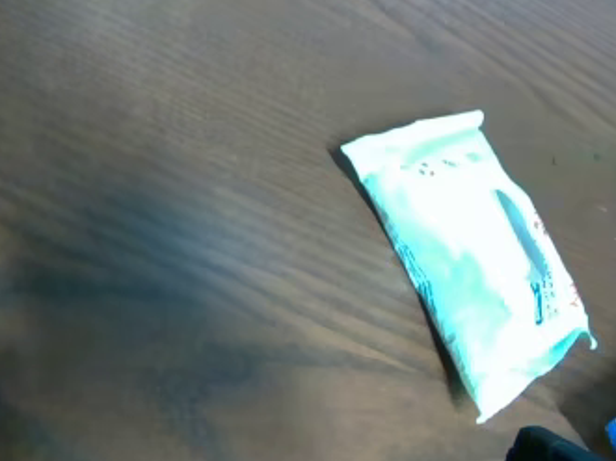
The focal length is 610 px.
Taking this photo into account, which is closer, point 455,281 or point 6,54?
point 6,54

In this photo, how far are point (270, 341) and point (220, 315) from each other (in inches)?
0.85

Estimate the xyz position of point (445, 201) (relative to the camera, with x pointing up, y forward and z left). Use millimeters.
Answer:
(12, 263, -55)

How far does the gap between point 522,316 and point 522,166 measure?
0.114 metres

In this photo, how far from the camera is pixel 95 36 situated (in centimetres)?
22.9

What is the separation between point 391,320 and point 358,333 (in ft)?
0.060

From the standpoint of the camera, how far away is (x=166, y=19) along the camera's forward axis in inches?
9.87

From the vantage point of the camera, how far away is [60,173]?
7.93 inches

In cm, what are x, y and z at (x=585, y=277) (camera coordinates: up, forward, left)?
(-2.4, 33.1, -13.8)

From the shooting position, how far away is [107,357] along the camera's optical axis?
0.188 metres

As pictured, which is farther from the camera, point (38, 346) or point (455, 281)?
point (455, 281)

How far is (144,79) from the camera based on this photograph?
0.234 metres

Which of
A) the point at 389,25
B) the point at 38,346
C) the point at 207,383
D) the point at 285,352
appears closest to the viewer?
the point at 38,346

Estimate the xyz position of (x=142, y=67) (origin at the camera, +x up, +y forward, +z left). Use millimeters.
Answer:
(65, 236, 66)

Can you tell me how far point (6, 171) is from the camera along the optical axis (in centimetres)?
19.1

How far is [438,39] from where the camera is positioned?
13.44 inches

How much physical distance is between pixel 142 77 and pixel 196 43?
0.109 feet

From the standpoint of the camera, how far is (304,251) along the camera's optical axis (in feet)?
0.805

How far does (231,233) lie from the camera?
0.756 feet

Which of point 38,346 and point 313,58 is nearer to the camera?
point 38,346

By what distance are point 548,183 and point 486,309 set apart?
12.3 centimetres

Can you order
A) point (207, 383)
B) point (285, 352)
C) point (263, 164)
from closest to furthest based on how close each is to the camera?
1. point (207, 383)
2. point (285, 352)
3. point (263, 164)

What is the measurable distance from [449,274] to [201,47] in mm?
139
